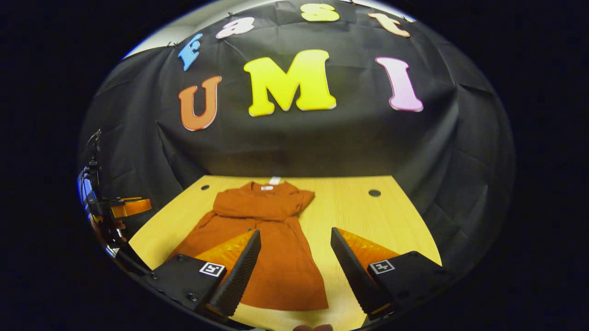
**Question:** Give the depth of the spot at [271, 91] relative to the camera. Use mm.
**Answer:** The distance from the camera to the spot at [271, 91] is 508 millimetres.

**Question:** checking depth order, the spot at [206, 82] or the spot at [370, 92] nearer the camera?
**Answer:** Between the spot at [206, 82] and the spot at [370, 92], the one closer to the camera is the spot at [370, 92].

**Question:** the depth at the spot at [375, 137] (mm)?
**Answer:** The spot at [375, 137] appears at a camera distance of 538 millimetres.

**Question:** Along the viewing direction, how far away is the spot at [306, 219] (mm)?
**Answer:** Seen from the camera, the spot at [306, 219] lies at a depth of 465 millimetres.

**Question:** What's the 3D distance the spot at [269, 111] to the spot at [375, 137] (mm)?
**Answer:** The direct distance between the spot at [269, 111] and the spot at [375, 137] works out to 454 millimetres.

